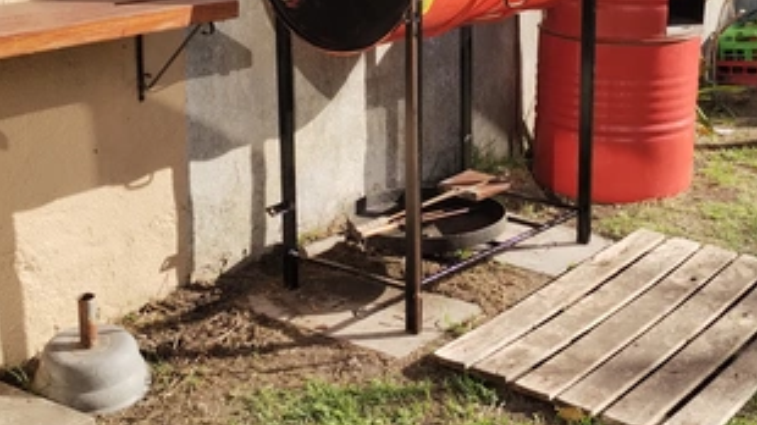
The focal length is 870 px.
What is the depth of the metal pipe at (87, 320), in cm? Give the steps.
Edges: (86, 292), (89, 348)
Real size ≈ 12.8 cm
Size in pixels = sqrt((89 - 86)^2 + (348 - 292)^2) = 56 px
Distance from the camera = focal length * real size / size in pixels = 870 * 12.8 / 56 = 198.9 cm
